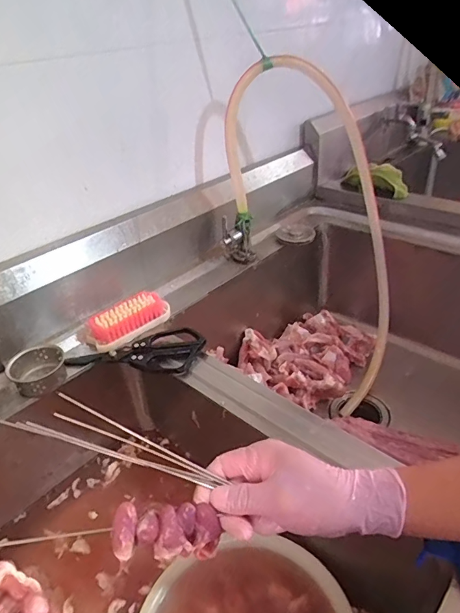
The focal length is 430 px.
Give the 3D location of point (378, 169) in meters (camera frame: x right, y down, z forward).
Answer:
(0.329, -0.303, 0.944)

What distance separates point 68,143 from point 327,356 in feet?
2.082

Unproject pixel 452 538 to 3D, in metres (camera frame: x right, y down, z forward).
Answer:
(0.186, 0.194, 0.356)

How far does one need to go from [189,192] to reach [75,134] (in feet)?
0.744

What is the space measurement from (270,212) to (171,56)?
0.535 meters

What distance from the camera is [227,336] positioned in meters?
0.936

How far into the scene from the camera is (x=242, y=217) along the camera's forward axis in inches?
32.49

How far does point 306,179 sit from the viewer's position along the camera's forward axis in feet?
3.468

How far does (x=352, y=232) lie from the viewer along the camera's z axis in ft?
3.116

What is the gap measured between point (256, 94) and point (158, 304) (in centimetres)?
68.3

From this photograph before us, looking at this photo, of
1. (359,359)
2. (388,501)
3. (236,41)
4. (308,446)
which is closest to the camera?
(388,501)

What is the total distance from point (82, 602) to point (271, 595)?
24.5 centimetres

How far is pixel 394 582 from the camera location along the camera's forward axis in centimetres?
49.0

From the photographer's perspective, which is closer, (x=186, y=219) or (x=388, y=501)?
(x=388, y=501)

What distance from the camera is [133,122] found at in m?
0.722

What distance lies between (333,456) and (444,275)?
1.978 feet

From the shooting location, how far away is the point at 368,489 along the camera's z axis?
0.359 meters

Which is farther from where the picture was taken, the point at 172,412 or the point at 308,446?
the point at 172,412

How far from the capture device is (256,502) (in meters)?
0.351

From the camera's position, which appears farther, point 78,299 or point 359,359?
point 359,359

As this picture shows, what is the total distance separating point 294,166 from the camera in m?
1.001

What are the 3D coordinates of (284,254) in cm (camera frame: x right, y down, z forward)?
(11.6, -11.1, 91.4)

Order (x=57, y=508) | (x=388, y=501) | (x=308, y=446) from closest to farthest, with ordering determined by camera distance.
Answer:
1. (x=388, y=501)
2. (x=308, y=446)
3. (x=57, y=508)
